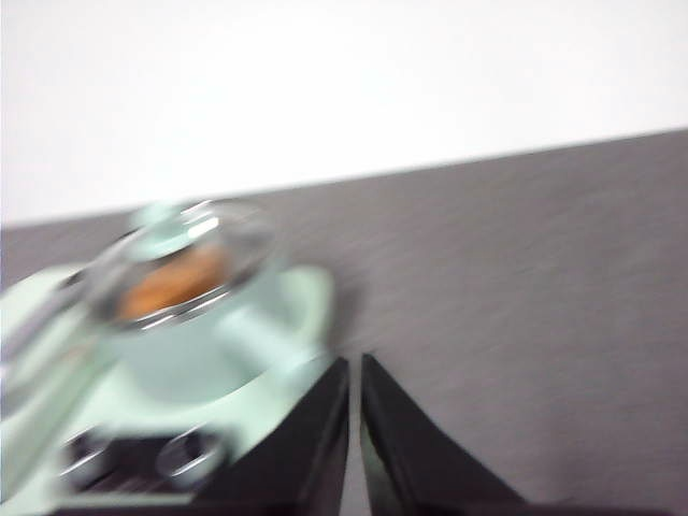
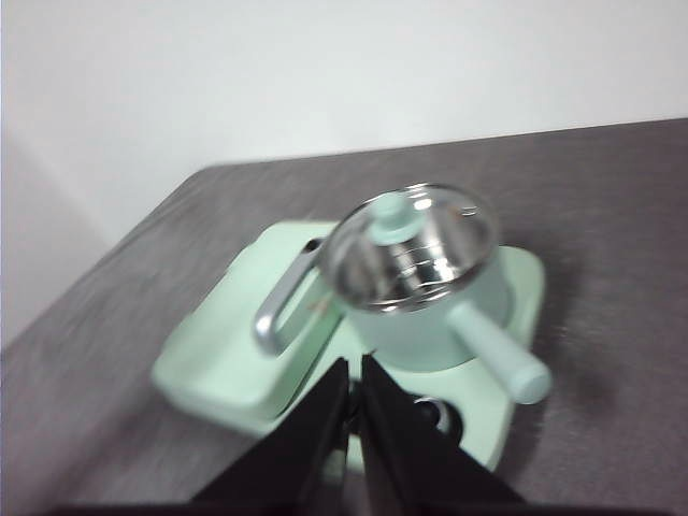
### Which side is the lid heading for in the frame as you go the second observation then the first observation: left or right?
left

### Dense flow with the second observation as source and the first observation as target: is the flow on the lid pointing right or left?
left

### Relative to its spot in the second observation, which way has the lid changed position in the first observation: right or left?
left

